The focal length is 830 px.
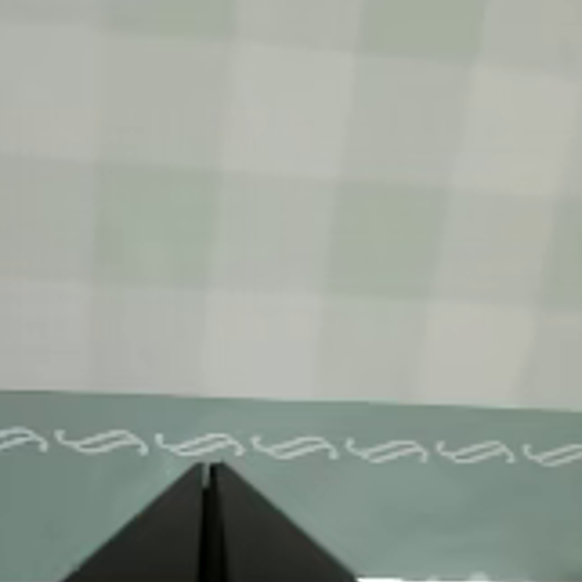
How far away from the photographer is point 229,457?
324 millimetres

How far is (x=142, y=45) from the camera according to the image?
27.0 centimetres

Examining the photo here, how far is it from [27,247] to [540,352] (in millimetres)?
204

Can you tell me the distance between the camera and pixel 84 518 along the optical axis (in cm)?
31.6

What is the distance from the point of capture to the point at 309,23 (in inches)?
11.09

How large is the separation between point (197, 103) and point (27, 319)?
0.317 feet

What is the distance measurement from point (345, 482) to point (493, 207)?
12.2 centimetres

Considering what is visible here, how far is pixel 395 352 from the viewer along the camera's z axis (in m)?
0.327

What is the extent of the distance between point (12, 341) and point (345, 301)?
124 millimetres

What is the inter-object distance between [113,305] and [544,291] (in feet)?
0.543

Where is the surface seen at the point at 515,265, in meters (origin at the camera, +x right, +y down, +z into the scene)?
(0.084, -0.009, 0.327)

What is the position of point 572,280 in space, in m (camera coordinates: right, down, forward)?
(0.108, -0.004, 0.335)

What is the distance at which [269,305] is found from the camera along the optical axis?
1.016 ft

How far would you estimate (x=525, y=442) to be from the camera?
354 mm

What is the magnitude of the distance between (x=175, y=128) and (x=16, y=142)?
53 mm

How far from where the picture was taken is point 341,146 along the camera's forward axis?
295 mm

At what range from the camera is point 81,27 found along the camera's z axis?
0.263 metres

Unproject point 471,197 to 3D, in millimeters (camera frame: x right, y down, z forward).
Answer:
(65, -34, 313)
